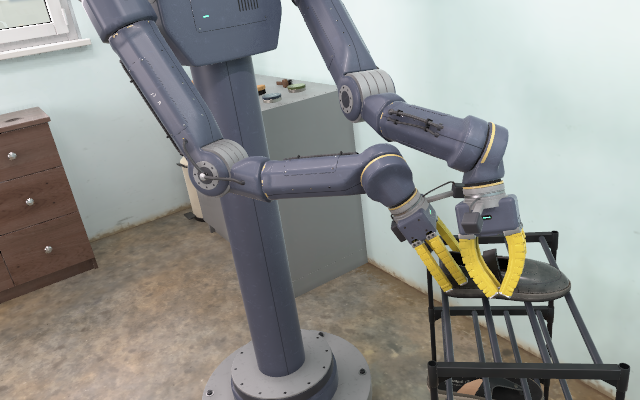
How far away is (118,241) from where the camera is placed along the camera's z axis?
2.911 metres

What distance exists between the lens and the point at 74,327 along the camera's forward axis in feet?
7.122

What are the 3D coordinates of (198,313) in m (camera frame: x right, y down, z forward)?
(-0.506, 0.473, 2.144)

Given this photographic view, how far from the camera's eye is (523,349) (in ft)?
5.579

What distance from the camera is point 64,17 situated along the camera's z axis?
8.662 ft

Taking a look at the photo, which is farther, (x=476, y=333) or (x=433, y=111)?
(x=476, y=333)

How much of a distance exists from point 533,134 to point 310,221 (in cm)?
96.6

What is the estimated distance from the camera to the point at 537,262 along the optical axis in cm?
95.5

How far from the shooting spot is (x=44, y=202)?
2.402 meters

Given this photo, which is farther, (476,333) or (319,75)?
(319,75)

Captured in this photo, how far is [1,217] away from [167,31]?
1729 mm

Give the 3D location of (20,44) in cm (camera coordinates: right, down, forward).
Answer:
(-150.7, -78.3, 258.9)

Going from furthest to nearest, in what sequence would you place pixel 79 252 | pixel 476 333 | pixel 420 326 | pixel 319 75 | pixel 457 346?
pixel 79 252
pixel 319 75
pixel 420 326
pixel 457 346
pixel 476 333

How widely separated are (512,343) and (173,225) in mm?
2294

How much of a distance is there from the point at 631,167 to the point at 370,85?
2.205 ft

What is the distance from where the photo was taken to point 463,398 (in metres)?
1.234

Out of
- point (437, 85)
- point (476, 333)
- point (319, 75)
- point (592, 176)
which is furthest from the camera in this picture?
point (319, 75)

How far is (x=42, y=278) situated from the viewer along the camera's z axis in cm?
251.5

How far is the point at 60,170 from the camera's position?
2405 millimetres

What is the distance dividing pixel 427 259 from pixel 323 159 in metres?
0.260

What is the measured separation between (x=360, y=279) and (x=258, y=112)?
114.9 cm

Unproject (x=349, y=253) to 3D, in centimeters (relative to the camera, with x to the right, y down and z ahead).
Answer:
(13.0, 23.5, 226.1)

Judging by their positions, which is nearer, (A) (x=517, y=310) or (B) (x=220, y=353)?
(A) (x=517, y=310)
